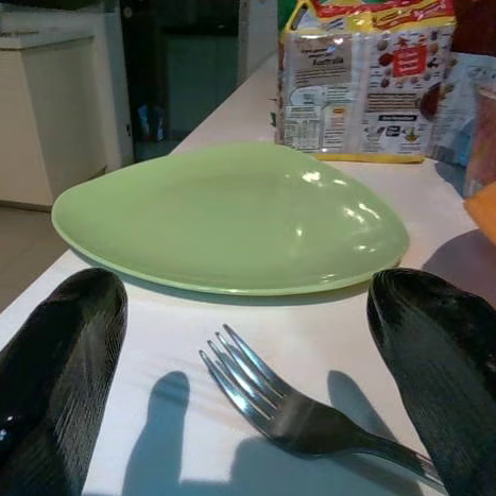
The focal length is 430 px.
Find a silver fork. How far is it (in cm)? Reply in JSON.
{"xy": [306, 427], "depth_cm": 15.3}
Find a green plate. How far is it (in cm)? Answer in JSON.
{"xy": [256, 218], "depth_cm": 30.2}
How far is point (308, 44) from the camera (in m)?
0.37
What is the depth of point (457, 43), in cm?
36.5
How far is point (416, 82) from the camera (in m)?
0.37
